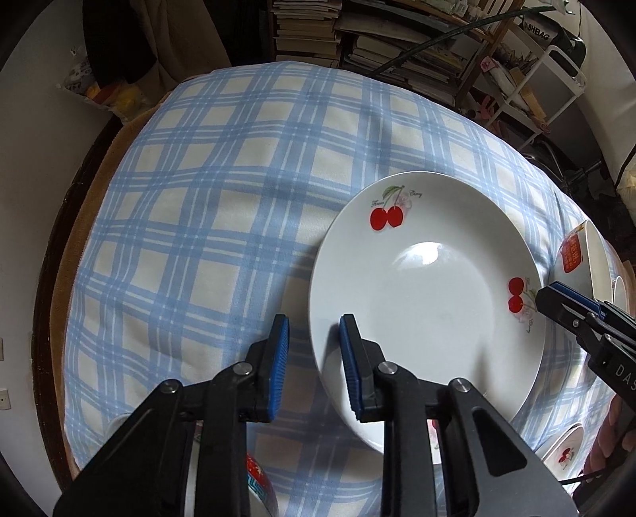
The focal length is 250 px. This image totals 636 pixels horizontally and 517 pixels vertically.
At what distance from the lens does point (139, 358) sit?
0.427 ft

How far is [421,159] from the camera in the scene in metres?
0.176

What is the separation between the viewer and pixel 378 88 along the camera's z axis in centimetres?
20.5

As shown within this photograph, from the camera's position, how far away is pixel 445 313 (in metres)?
0.148

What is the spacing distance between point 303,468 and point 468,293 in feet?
0.547

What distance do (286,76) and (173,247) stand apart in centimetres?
20.1

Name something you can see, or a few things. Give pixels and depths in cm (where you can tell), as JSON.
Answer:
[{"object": "small cherry dish", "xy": [565, 453]}, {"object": "blue checked tablecloth", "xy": [223, 223], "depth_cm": 15.2}]

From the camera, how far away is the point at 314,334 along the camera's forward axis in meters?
0.106

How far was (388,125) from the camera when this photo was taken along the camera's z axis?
18.4cm

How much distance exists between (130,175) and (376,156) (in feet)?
0.729

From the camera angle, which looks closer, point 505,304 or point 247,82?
point 505,304

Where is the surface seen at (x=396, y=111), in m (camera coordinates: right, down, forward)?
(0.078, -0.140, 0.193)

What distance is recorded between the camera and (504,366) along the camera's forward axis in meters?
0.132

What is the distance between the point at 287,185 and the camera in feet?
0.526

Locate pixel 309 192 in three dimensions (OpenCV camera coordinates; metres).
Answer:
(-0.004, -0.044, 0.161)

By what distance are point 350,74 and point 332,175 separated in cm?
15.8

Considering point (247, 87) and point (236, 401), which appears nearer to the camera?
point (236, 401)

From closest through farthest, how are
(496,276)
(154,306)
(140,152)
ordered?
(154,306) < (496,276) < (140,152)
